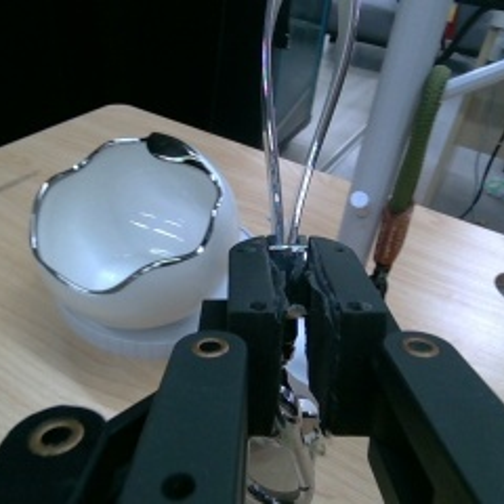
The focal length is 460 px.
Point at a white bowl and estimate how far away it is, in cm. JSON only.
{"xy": [133, 225], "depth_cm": 34.3}
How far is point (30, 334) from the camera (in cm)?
31.4
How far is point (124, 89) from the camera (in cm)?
143.3
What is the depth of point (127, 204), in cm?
34.4
